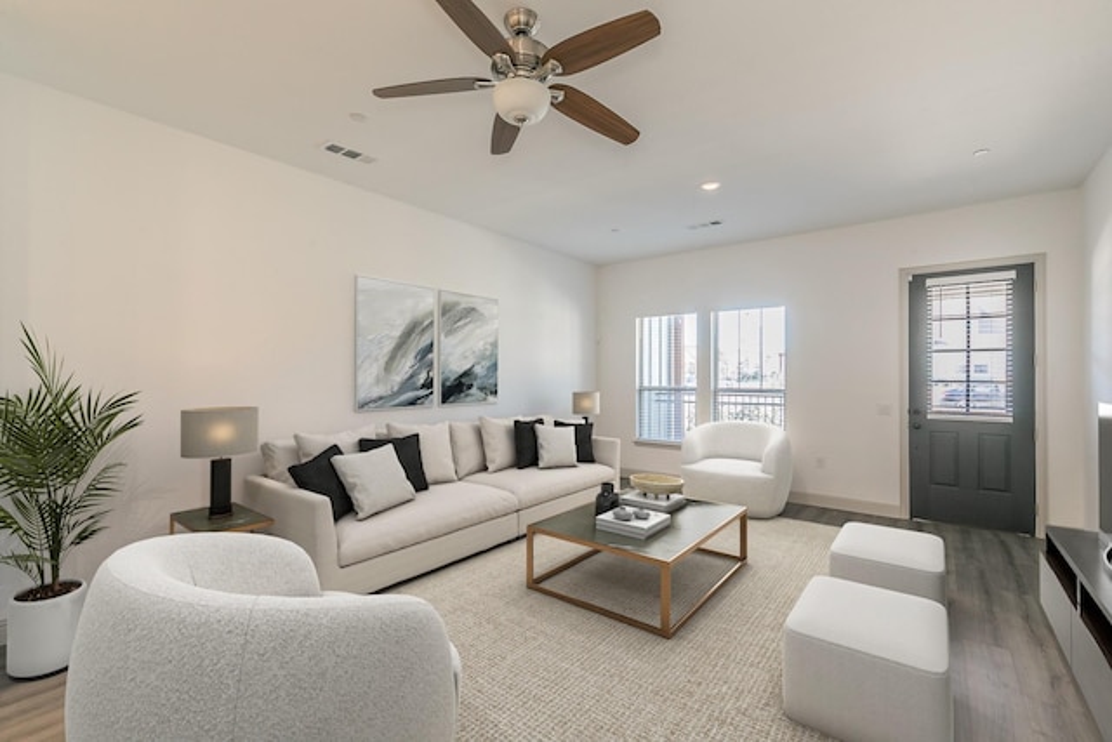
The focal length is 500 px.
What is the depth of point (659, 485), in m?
3.418
